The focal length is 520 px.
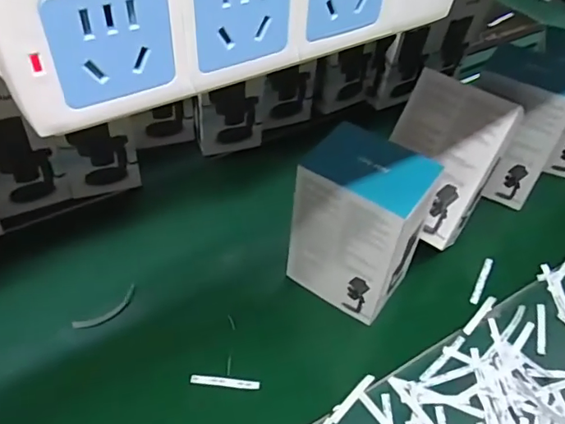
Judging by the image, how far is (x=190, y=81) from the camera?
16.9cm

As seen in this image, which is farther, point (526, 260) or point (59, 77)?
point (526, 260)

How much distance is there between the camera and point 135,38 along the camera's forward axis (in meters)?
0.150

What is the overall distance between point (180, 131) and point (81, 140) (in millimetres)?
217

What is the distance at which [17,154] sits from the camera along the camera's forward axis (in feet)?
2.537

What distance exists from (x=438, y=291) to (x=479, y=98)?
35.1 centimetres

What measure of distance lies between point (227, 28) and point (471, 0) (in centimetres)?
99.1

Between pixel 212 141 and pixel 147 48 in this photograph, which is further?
pixel 212 141

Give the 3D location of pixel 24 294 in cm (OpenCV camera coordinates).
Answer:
(-49.3, 15.8, 99.4)

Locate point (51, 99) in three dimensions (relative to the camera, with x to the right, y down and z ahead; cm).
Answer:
(-6.5, -3.2, 14.7)

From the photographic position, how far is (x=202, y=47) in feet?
0.536

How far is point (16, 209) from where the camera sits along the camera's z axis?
2.732 feet

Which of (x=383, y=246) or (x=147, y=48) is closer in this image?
(x=147, y=48)

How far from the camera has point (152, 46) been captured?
154 mm

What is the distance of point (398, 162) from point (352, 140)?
70 mm

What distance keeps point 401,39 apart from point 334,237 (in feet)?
1.623

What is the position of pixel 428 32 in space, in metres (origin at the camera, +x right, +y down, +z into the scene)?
(0.283, -0.349, 1.011)

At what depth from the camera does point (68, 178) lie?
33.13 inches

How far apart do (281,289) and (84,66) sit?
71.5 cm

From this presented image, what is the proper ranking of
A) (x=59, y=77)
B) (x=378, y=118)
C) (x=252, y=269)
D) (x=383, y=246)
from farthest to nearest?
1. (x=378, y=118)
2. (x=252, y=269)
3. (x=383, y=246)
4. (x=59, y=77)

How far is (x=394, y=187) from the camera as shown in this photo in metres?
0.623

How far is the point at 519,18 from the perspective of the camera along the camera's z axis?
137.7 centimetres

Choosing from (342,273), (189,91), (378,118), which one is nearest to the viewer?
(189,91)
